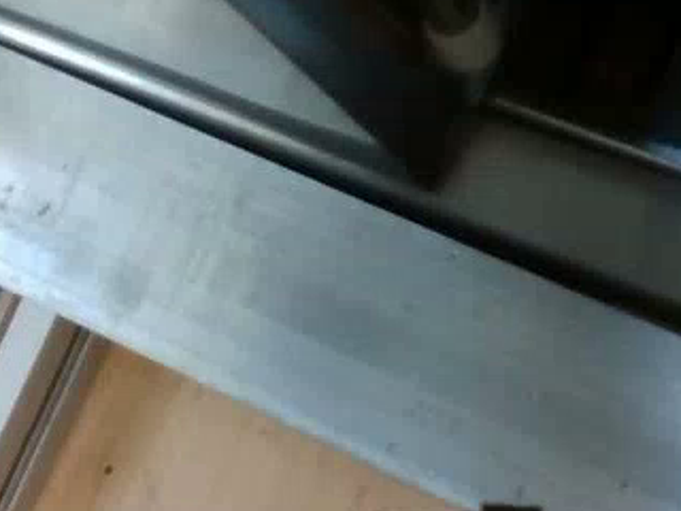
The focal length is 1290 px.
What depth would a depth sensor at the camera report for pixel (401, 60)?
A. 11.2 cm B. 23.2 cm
B
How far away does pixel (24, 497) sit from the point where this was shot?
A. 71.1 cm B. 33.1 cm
B
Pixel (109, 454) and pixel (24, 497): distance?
2.3 cm
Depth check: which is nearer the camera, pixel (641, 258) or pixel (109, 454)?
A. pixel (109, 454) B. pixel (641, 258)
B
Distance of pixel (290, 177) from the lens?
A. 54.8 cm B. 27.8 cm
B
